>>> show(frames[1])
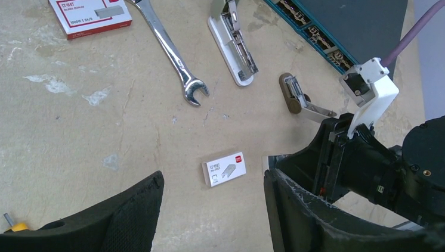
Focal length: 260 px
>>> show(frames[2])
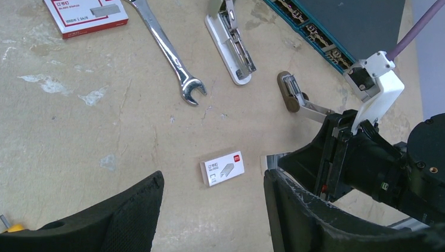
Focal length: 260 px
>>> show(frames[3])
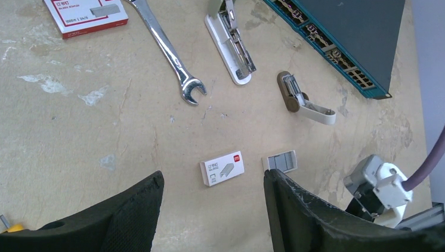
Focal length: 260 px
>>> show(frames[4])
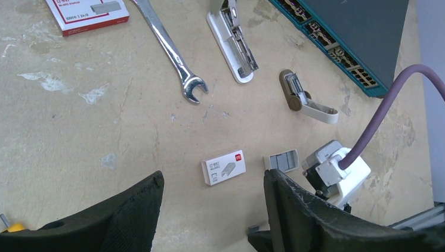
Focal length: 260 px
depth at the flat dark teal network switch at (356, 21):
0.45m
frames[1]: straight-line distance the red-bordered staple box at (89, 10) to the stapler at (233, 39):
0.16m
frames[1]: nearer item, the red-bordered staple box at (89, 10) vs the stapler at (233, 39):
The red-bordered staple box
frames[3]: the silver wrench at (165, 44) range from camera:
0.31m
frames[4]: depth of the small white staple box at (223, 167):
0.32m
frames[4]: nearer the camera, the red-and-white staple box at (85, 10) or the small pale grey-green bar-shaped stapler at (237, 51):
The red-and-white staple box
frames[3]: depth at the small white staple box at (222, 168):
0.32m
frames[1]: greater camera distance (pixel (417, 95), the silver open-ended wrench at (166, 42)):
Pixel (417, 95)
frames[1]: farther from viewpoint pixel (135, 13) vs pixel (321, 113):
Pixel (321, 113)
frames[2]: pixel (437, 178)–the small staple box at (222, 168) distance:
0.22m
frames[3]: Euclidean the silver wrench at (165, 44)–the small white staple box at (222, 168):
0.17m
